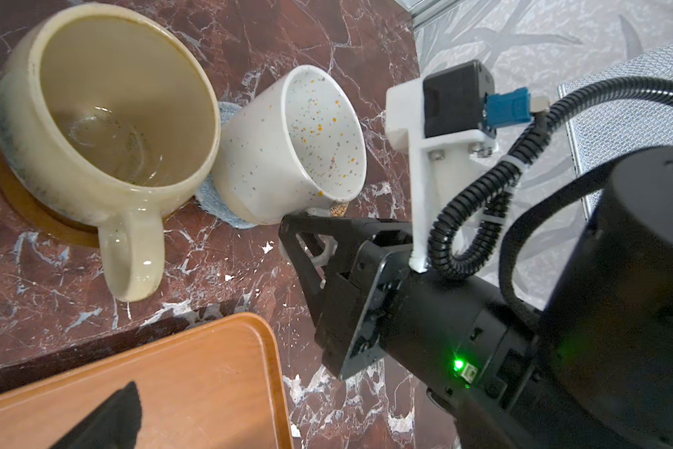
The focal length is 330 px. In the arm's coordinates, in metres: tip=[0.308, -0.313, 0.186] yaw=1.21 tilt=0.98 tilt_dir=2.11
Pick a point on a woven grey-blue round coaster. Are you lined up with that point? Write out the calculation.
Woven grey-blue round coaster: pixel (207, 204)
Going straight down, the gripper lands at: (120, 356)
Error right in the picture ≈ 0.057 m
Error up in the picture ≈ 0.106 m
Picture right, in the arm's axes = (cos(yaw), sin(yaw)) = (cos(1.21), sin(1.21)) = (0.353, 0.936)
Picture up, in the arm's axes = (-sin(yaw), cos(yaw)) = (-0.936, 0.353)
Move = error right * picture right + error up * picture up = 0.057 * (0.353, 0.936) + 0.106 * (-0.936, 0.353) = (-0.079, 0.091) m
New position = tip + move = (0.308, -0.313) + (-0.079, 0.091) = (0.229, -0.222) m
Distance to move = sqrt((-0.079)^2 + 0.091^2) = 0.121 m
Lined up (within 0.02 m)? 0.121 >= 0.02, so no
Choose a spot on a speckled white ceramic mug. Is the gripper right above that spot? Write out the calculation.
Speckled white ceramic mug: pixel (287, 146)
Going straight down, the gripper lands at: (120, 356)
Error right in the picture ≈ 0.048 m
Error up in the picture ≈ 0.113 m
Picture right, in the arm's axes = (cos(yaw), sin(yaw)) = (cos(1.21), sin(1.21)) = (0.353, 0.936)
Picture up, in the arm's axes = (-sin(yaw), cos(yaw)) = (-0.936, 0.353)
Move = error right * picture right + error up * picture up = 0.048 * (0.353, 0.936) + 0.113 * (-0.936, 0.353) = (-0.089, 0.085) m
New position = tip + move = (0.308, -0.313) + (-0.089, 0.085) = (0.219, -0.228) m
Distance to move = sqrt((-0.089)^2 + 0.085^2) = 0.123 m
Lined up (within 0.02 m)? 0.123 >= 0.02, so no
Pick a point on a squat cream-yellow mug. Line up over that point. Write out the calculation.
Squat cream-yellow mug: pixel (108, 121)
Going straight down, the gripper lands at: (120, 356)
Error right in the picture ≈ -0.023 m
Error up in the picture ≈ 0.145 m
Picture right, in the arm's axes = (cos(yaw), sin(yaw)) = (cos(1.21), sin(1.21)) = (0.353, 0.936)
Picture up, in the arm's axes = (-sin(yaw), cos(yaw)) = (-0.936, 0.353)
Move = error right * picture right + error up * picture up = -0.023 * (0.353, 0.936) + 0.145 * (-0.936, 0.353) = (-0.144, 0.030) m
New position = tip + move = (0.308, -0.313) + (-0.144, 0.030) = (0.164, -0.283) m
Distance to move = sqrt((-0.144)^2 + 0.030^2) = 0.147 m
Already lined up (within 0.02 m)? 0.147 >= 0.02, so no
